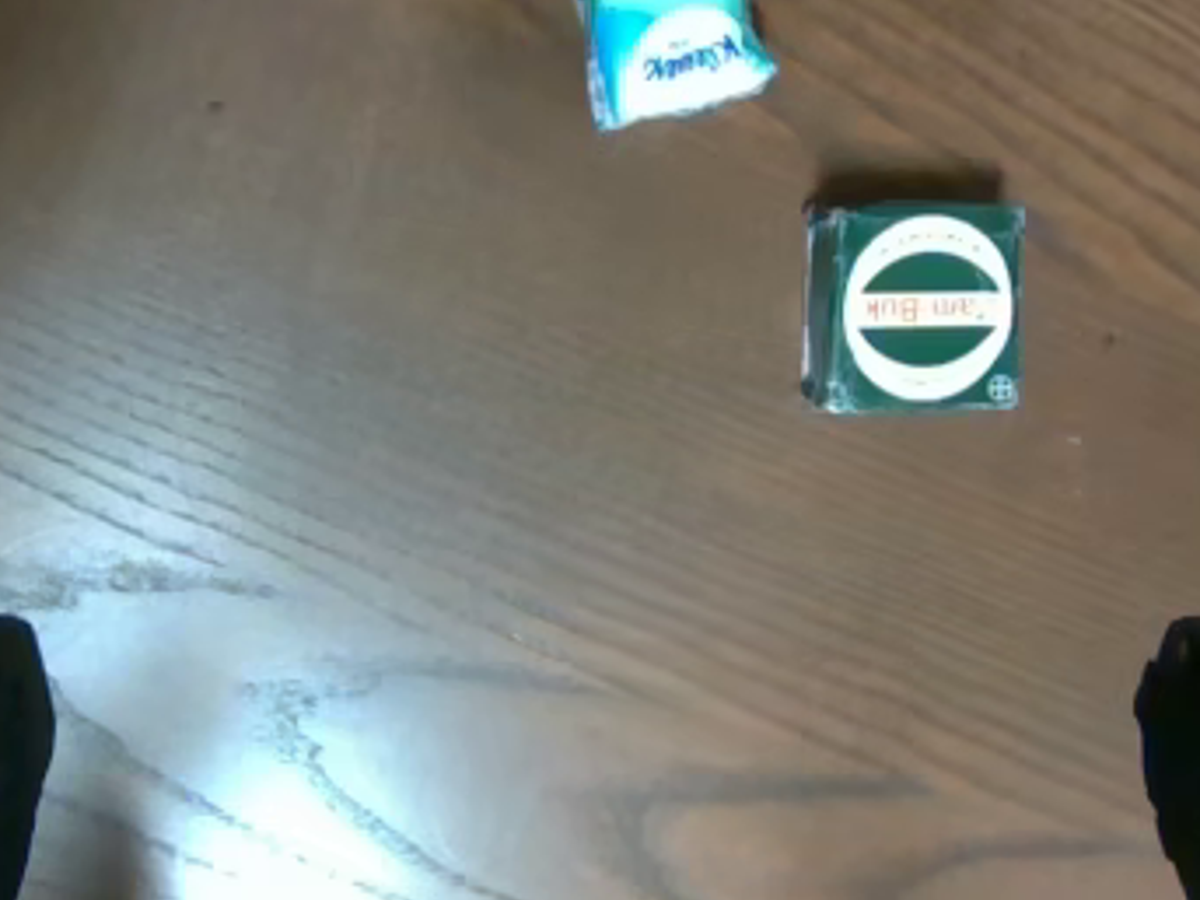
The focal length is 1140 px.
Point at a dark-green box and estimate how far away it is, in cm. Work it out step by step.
Pixel: (914, 264)
Edge pixels: (806, 308), (1019, 308)
Span in the image = 1019 - 806 = 213 px
True span: about 6.6 cm
Distance from the camera = focal length * true span / span in the image = 1140 * 6.6 / 213 = 35.3 cm
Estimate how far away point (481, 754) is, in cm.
35.3
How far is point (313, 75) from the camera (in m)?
0.330
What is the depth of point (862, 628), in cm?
37.3
